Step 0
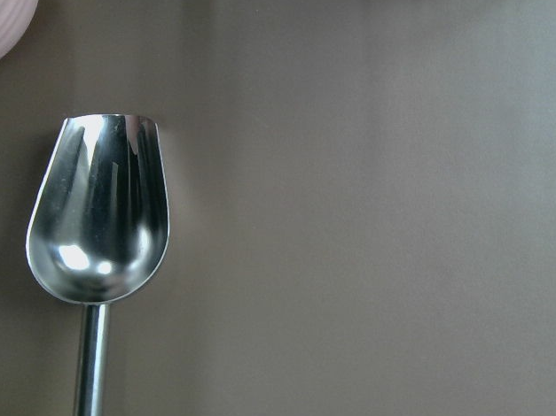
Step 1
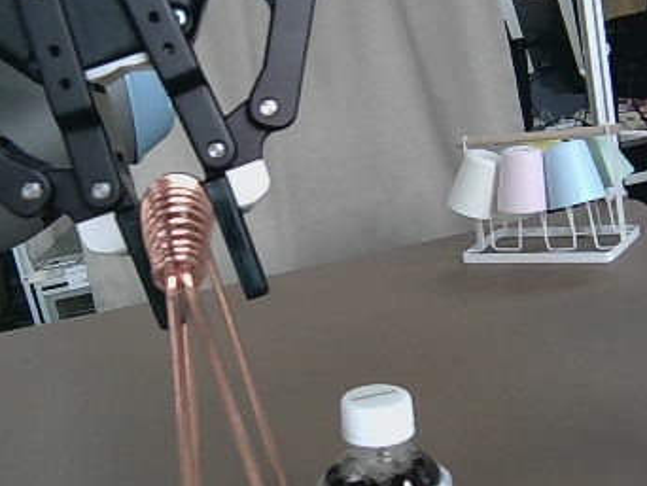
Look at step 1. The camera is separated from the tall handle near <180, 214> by 9 inches.
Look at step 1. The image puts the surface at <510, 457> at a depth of 28 inches.
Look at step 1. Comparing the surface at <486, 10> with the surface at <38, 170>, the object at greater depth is the surface at <486, 10>.
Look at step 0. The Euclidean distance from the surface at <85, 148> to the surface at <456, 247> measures 12 inches.
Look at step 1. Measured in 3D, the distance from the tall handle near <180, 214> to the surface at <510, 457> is 22 inches.
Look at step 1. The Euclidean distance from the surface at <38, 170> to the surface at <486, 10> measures 73 inches.
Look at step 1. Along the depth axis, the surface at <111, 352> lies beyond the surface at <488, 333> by 9 inches.
